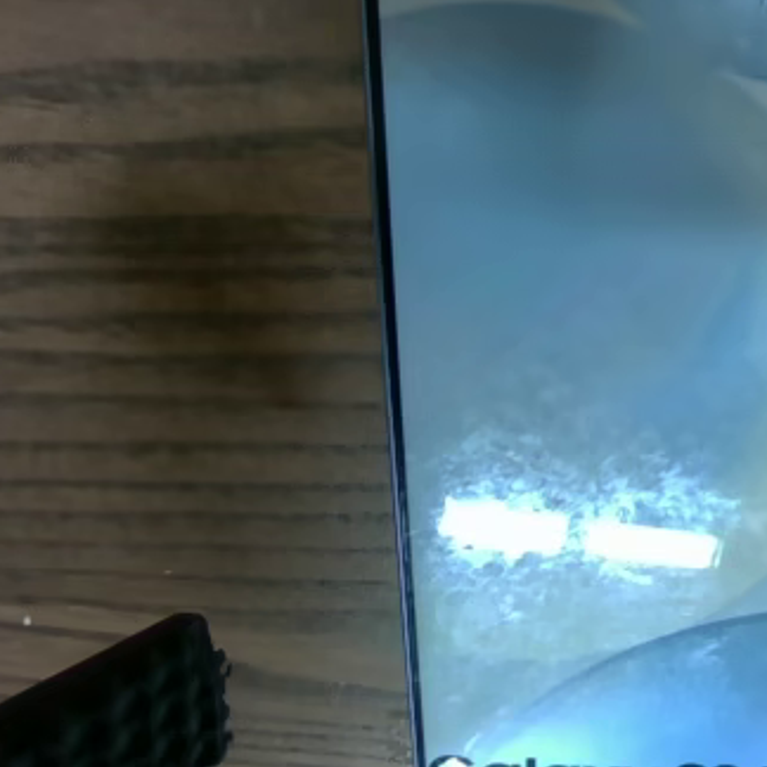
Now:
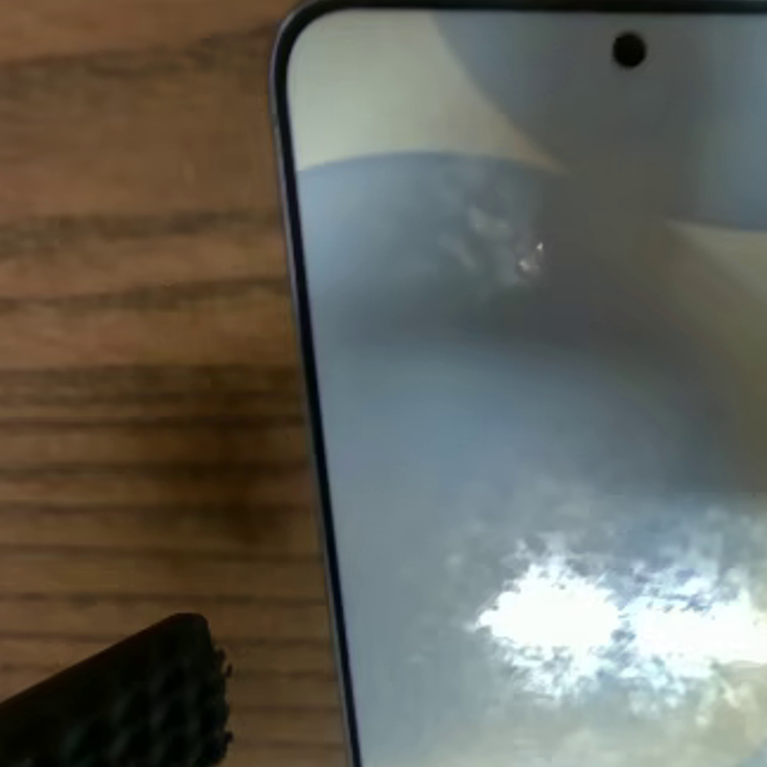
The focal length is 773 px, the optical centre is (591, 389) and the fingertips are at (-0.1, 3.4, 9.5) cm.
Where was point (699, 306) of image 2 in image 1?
[750, 159]
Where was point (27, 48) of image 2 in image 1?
out of view
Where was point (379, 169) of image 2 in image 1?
[462, 17]
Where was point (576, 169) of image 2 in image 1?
[649, 22]
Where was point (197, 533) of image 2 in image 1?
[251, 383]
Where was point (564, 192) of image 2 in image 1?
[637, 45]
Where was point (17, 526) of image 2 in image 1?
[75, 376]
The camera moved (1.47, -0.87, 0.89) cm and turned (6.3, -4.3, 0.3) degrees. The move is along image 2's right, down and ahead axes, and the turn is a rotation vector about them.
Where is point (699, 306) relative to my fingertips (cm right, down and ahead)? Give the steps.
In image 1: (750, 159)
Lens distortion: small
Corrected for the turn = (750, 159) rotated by (-6.3, 4.3, -0.3) degrees = (806, 245)
Disparity in x = 806 - 699 = 107 px
Pixels from centre = 806 - 591 = 215 px
Depth = (focal length × move right - pixels from centre × move ahead) / disparity = (773 × 1.47 - 215 × 0.89) / 107 = (1136.31 - 191.35) / 107 = 944.96 / 107 = 8.8 cm
Right of the camera = (x - centre x) × depth / focal length = (699 - 591) × 8.8 / 773 = 1.2 cm
Down from the camera = (y - centre y) × depth / focal length = (306 - 389) × 8.8 / 773 = -0.9 cm
Offset = (right, down, depth) - fingertips = (1.2, -0.9, 8.8) - (-0.1, 3.4, 9.5) = (1.3, -4.3, -0.7) cm
Between the fingers? no
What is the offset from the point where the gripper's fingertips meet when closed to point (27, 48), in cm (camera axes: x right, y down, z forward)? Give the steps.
In image 1: out of view, so can't triangulate
Depth by eye ≈ 8.8 cm
Right of the camera = (x - centre x) × depth / focal length = (27 - 591) × 8.8 / 773 = -6.4 cm
Down from the camera = (y - centre y) × depth / focal length = (48 - 389) × 8.8 / 773 = -3.9 cm
Offset = (right, down, depth) - fingertips = (-6.4, -3.9, 8.8) - (-0.1, 3.4, 9.5) = (-6.3, -7.3, -0.7) cm
Between the fingers? no
